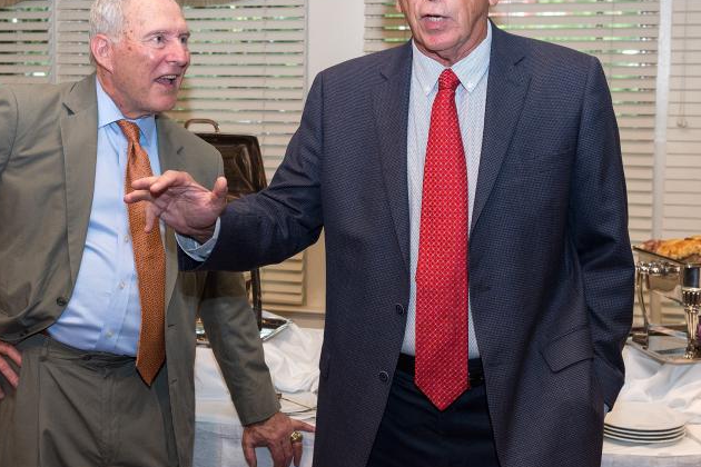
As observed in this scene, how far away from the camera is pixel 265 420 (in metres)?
2.21

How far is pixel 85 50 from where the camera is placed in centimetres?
481

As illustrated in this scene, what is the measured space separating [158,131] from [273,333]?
0.96 metres

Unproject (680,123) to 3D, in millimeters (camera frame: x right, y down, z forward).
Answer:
(1348, -451, 4271)

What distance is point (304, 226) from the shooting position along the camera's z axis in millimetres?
1703

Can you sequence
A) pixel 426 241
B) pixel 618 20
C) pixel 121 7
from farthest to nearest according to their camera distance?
1. pixel 618 20
2. pixel 121 7
3. pixel 426 241

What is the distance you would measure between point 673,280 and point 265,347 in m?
1.07

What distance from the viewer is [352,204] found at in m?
1.58

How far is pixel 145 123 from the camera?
203 centimetres

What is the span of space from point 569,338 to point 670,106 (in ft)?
9.78

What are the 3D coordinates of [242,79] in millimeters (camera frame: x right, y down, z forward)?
(-498, -708, 4645)

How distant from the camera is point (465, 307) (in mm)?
1539

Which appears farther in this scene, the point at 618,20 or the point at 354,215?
the point at 618,20

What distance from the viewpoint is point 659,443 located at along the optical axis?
218 centimetres

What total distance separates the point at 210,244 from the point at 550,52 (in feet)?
1.96

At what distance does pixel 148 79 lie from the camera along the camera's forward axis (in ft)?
6.30

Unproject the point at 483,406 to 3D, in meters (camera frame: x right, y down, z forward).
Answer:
(0.20, 0.26, 1.57)

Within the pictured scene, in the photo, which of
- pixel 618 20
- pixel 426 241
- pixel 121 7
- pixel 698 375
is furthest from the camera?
pixel 618 20

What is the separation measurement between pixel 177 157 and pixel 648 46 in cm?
277

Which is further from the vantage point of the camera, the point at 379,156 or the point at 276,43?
the point at 276,43

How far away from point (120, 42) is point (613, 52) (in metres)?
2.83

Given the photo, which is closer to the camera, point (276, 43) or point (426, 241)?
point (426, 241)

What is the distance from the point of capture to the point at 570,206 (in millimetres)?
1591
